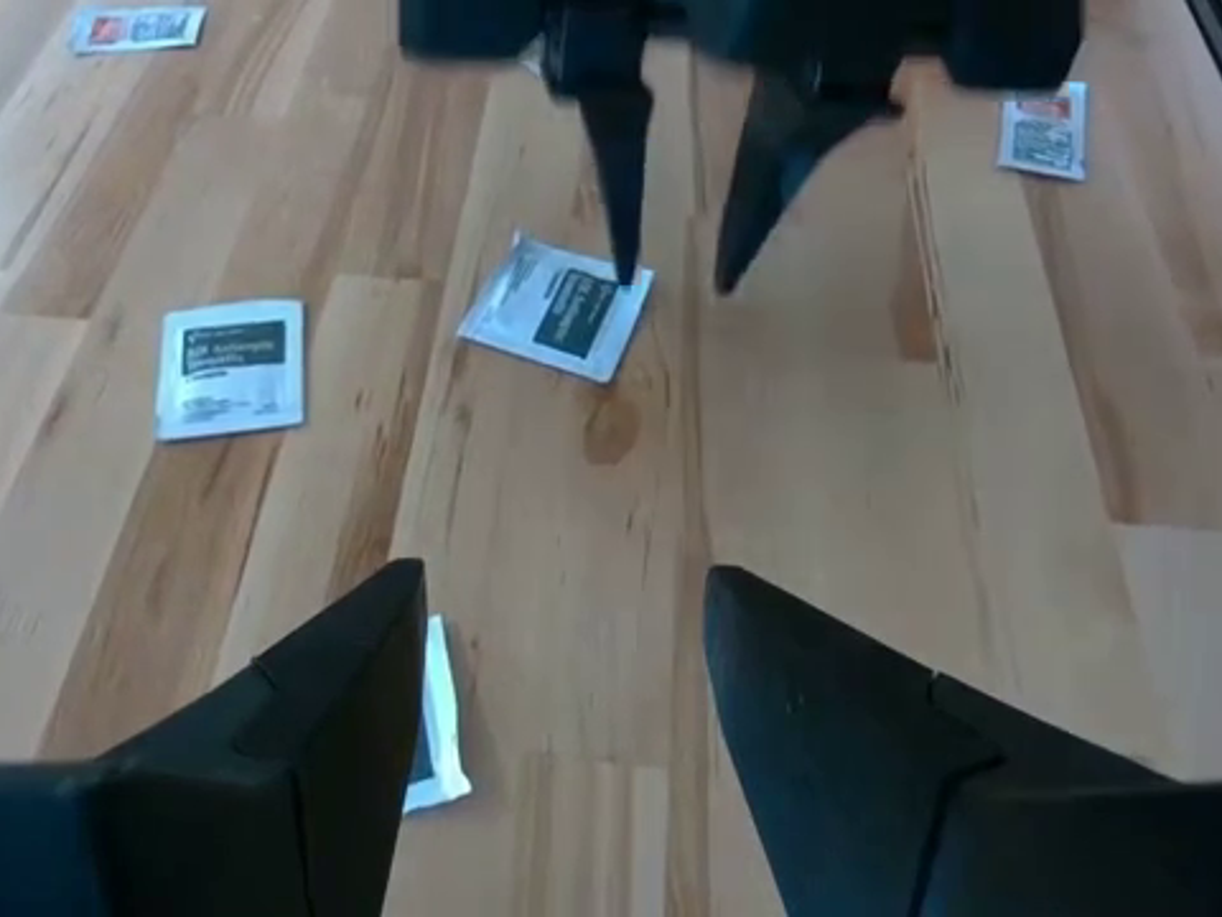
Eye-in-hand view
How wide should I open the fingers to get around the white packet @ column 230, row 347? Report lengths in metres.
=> Approx. 0.051 metres.
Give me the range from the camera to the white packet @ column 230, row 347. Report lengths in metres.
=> Approx. 0.301 metres.
